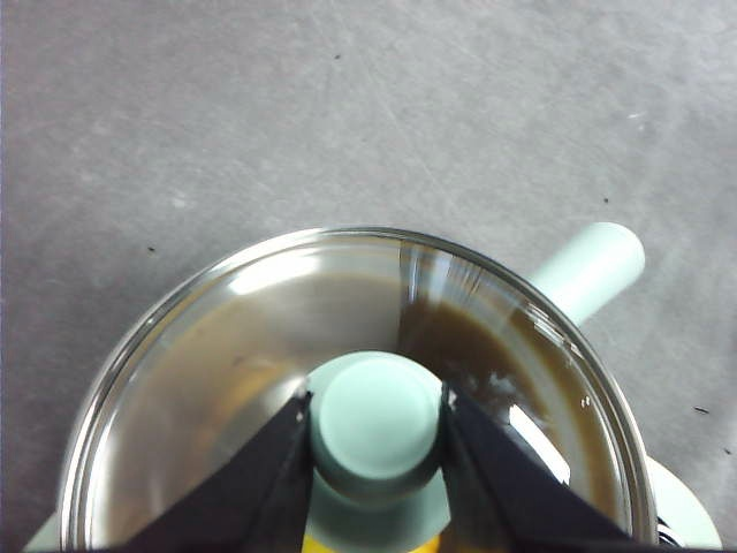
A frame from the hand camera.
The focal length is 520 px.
Where along the depth axis is pixel (x=23, y=22), counting from the camera?
1) 16.4 in
2) 9.8 in
1)
Tell me the distance between the camera and pixel (x=594, y=421).
1) 13.8 in
2) 20.7 in
3) 6.1 in
4) 9.2 in
3)
Is it the case that pixel (x=569, y=142) is closer to the camera than pixel (x=706, y=378)?
1) No
2) Yes
1)
